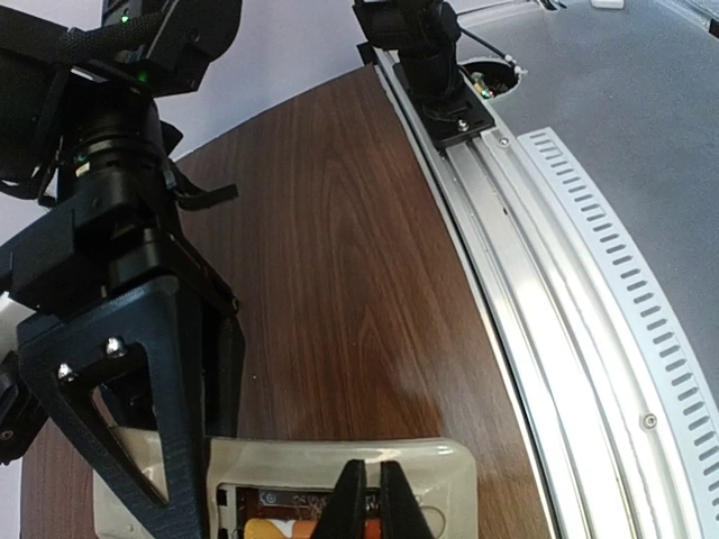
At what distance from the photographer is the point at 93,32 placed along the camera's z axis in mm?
107

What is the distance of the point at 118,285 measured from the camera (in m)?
0.092

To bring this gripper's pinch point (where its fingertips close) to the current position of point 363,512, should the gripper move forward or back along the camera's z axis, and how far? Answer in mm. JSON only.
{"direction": "back", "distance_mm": 20}

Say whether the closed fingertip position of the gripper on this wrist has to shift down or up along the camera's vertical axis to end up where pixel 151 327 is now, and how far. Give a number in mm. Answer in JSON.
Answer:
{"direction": "up", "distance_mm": 40}

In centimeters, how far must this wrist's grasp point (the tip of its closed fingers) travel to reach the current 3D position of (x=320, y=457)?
1.8

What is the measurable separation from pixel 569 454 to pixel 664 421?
71 millimetres

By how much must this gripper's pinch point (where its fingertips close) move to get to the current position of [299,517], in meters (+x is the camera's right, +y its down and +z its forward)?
(-0.022, 0.018, 0.004)

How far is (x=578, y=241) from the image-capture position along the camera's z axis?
266 mm

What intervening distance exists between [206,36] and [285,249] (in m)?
0.247

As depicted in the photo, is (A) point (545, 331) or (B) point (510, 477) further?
(A) point (545, 331)

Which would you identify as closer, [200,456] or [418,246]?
[200,456]

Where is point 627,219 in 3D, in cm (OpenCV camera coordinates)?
(21.1, -5.0, 25.8)

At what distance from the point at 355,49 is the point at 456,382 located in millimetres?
512

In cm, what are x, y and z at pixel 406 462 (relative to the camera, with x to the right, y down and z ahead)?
(1.1, 5.2, 9.9)

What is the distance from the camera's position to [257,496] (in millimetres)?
99

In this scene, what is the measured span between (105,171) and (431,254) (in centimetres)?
24.6

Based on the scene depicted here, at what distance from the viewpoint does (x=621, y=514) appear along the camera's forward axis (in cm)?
16.8

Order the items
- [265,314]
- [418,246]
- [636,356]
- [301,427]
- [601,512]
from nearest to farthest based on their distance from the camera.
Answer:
1. [601,512]
2. [636,356]
3. [301,427]
4. [418,246]
5. [265,314]

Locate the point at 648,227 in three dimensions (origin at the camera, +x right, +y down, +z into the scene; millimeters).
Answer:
(226, -43, 247)

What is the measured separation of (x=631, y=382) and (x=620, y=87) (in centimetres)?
33.0

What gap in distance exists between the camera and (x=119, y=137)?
0.129 meters

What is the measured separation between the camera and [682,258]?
0.738 ft

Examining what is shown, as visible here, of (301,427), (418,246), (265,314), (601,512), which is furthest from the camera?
(265,314)

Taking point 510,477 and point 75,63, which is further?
point 510,477

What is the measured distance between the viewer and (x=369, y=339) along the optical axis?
292mm

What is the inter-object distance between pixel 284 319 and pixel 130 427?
0.703 ft

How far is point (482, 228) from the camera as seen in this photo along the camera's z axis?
30.5cm
